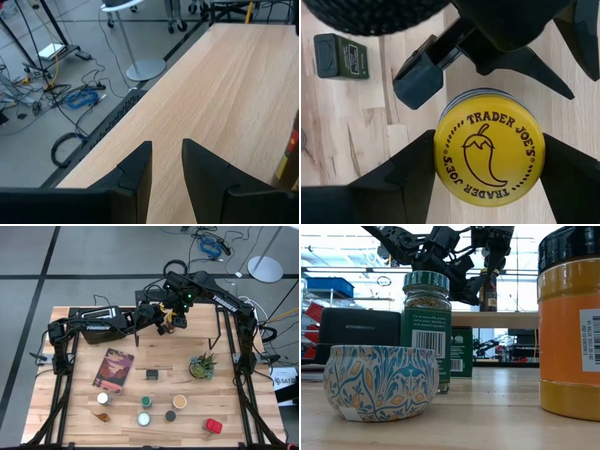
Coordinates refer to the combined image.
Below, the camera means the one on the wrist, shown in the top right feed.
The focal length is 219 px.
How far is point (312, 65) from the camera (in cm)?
37.5
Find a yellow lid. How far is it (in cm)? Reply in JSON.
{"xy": [490, 148], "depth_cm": 8.7}
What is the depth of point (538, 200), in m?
0.215
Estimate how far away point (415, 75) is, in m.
0.122
